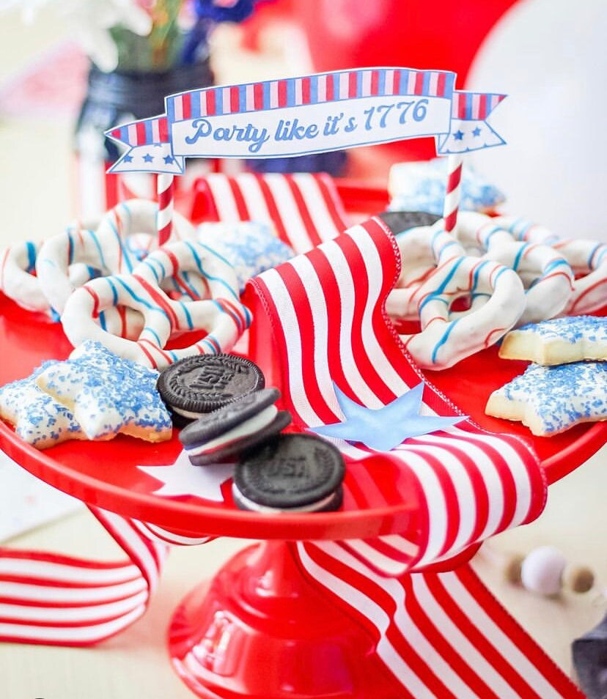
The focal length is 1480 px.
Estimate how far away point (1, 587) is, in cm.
76.0
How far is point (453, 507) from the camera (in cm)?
57.3
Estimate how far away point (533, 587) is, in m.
0.784
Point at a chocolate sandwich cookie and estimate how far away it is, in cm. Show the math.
Position in the image: (234, 428)
Edges: (186, 451), (286, 410)
Apparent size = sqrt((286 - 186)^2 + (451 - 410)^2) = 108 px
True size: about 4.2 cm
Distance = focal length * true size / apparent size = 1480 * 4.2 / 108 = 57.6 cm
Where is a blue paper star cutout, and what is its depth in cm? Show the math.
Position in the image: (385, 420)
Edges: (308, 428), (467, 416)
Apparent size = sqrt((467 - 308)^2 + (428 - 416)^2) = 159 px
True size: about 6.7 cm
Distance = focal length * true size / apparent size = 1480 * 6.7 / 159 = 62.4 cm
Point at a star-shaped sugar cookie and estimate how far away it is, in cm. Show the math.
Position in the image: (107, 395)
Edges: (48, 365), (171, 427)
Apparent size = sqrt((171 - 48)^2 + (427 - 365)^2) = 138 px
True size: about 5.7 cm
Distance = focal length * true size / apparent size = 1480 * 5.7 / 138 = 61.1 cm
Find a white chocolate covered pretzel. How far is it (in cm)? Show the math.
Position in the image: (158, 311)
Edges: (63, 313), (246, 309)
Apparent size = sqrt((246 - 63)^2 + (313 - 309)^2) = 183 px
True size: about 8.5 cm
Distance = focal length * true size / apparent size = 1480 * 8.5 / 183 = 68.7 cm
